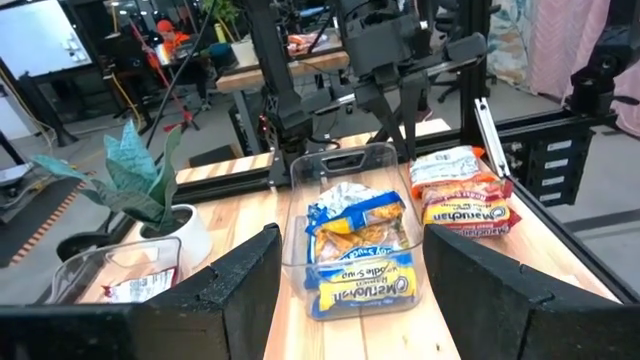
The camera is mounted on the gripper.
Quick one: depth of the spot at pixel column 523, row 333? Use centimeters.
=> Approximately 6.0 cm
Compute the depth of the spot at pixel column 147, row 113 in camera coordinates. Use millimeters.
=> Approximately 4182 mm
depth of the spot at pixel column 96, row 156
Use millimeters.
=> Approximately 3621 mm
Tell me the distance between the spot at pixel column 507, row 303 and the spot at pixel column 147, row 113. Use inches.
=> Approximately 189.7 in
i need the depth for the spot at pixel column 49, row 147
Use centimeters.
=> Approximately 420.3 cm
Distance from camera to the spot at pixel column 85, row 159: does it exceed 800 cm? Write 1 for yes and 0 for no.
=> 0
